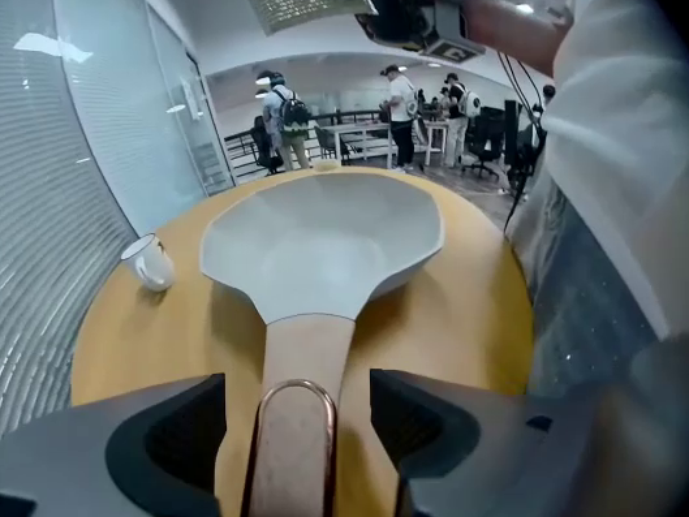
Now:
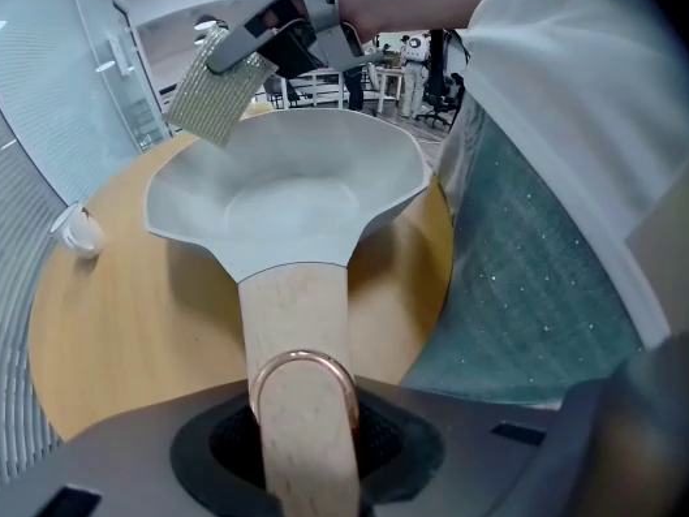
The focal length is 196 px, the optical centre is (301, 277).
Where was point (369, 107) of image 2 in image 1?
[417, 160]
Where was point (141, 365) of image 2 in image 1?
hidden
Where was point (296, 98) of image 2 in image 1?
[347, 152]
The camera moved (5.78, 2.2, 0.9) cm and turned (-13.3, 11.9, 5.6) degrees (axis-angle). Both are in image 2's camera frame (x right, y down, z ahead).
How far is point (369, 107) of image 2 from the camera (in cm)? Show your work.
Same point in image 1: (417, 160)
Lens distortion: too large to triangulate
Estimated depth ≈ 286.4 cm
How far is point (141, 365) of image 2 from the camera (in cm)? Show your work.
Same point in image 1: hidden, so can't triangulate
Estimated depth ≈ 16.4 cm
